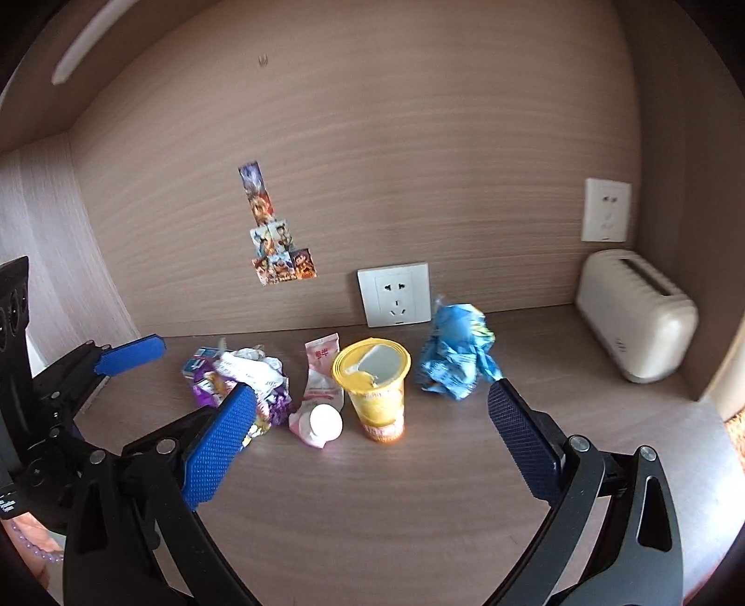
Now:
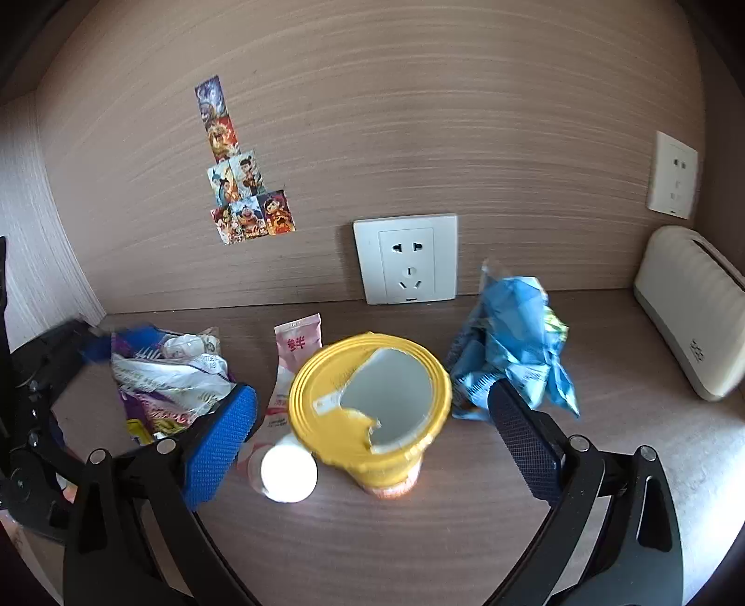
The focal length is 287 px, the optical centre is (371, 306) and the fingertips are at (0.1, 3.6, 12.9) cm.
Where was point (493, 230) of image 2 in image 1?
[458, 271]
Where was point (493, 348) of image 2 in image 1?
[441, 346]
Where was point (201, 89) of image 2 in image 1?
[243, 170]
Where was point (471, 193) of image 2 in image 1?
[439, 247]
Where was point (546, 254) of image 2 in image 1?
[500, 284]
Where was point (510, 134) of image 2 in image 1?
[465, 204]
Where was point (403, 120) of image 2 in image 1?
[389, 200]
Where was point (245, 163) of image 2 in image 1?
[280, 228]
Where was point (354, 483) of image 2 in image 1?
[363, 435]
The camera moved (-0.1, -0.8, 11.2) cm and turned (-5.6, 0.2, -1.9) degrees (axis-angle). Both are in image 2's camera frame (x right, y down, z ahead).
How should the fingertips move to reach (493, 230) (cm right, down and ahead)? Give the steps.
In image 1: (458, 271)
Lens distortion: too large to triangulate
Estimated depth ≈ 22.2 cm
Right of the camera ≈ 10.4 cm
Down from the camera ≈ -6.4 cm
Offset = (right, down, depth) - fingertips = (10.4, -6.4, 22.2) - (0.1, 3.6, 12.9) = (10.3, -10.0, 9.3) cm
Between the fingers? no
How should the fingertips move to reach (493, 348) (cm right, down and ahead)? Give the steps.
In image 1: (441, 346)
Lens distortion: too large to triangulate
Estimated depth ≈ 13.1 cm
Right of the camera ≈ 6.0 cm
Down from the camera ≈ 2.1 cm
Offset = (right, down, depth) - fingertips = (6.0, 2.1, 13.1) - (0.1, 3.6, 12.9) = (5.9, -1.5, 0.2) cm
Between the fingers? no
